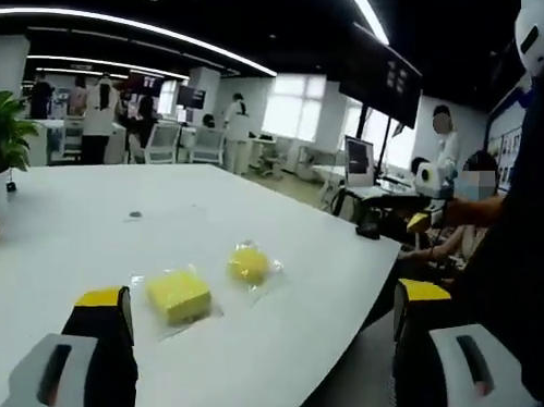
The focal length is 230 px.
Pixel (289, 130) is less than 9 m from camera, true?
yep
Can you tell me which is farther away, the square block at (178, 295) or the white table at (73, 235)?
the white table
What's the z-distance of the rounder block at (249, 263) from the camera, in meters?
0.445 m
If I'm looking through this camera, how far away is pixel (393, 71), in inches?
34.3 in
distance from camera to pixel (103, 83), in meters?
1.833 m
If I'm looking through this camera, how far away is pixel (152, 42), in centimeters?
395.2 cm
